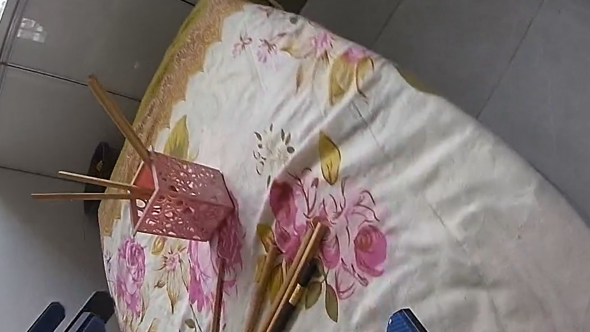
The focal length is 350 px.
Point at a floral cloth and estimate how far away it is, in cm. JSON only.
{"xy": [442, 225], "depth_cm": 21.3}
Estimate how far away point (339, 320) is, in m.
0.271
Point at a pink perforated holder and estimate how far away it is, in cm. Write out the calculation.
Pixel: (189, 202)
Edge pixels: (176, 237), (187, 161)
Apparent size = sqrt((187 - 176)^2 + (237 - 161)^2) = 77 px
True size: about 9.3 cm
Depth = focal length * true size / apparent size = 350 * 9.3 / 77 = 42.3 cm
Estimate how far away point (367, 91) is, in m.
0.277
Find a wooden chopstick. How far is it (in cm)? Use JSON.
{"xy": [98, 89], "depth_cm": 33.6}
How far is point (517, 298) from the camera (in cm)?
16.1
